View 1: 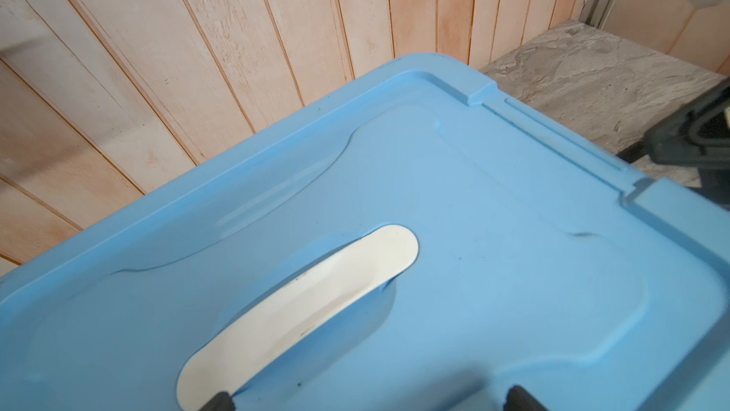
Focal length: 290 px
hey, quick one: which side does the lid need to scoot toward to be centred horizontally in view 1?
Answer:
left
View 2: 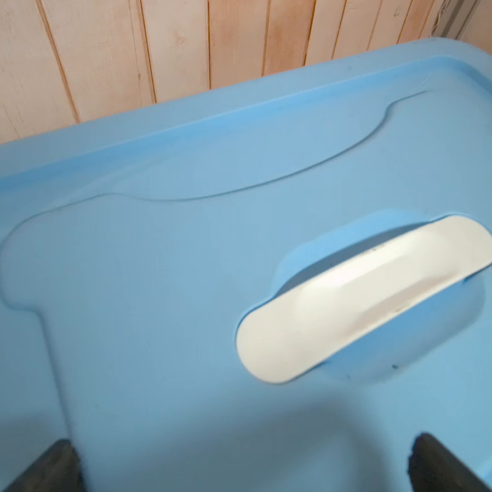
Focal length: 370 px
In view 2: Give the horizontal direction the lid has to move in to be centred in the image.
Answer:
right
